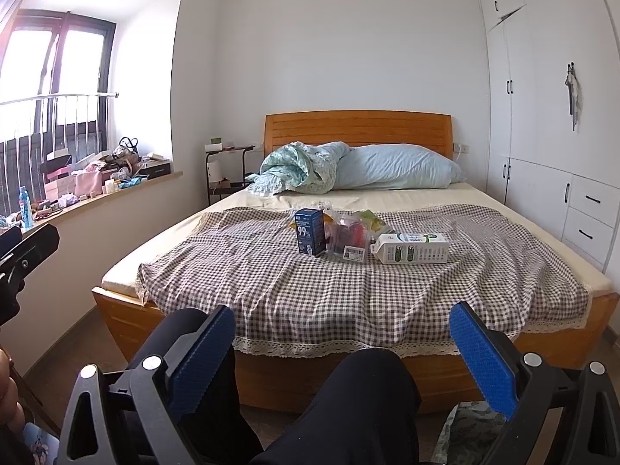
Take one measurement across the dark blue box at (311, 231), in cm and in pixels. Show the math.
Actual span: about 8.2 cm
Edges: (296, 233), (324, 231)
Span in the image = sqrt((324 - 296)^2 + (233 - 231)^2) = 28 px
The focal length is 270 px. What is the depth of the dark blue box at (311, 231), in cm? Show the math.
Distance = focal length * actual span / span in the image = 270 * 8.2 / 28 = 79.1 cm
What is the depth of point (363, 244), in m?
0.813
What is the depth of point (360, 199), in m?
1.510
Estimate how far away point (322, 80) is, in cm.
219.5
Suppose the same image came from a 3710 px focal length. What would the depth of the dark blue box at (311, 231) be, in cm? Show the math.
Distance = focal length * actual span / span in the image = 3710 * 8.2 / 28 = 1086.5 cm
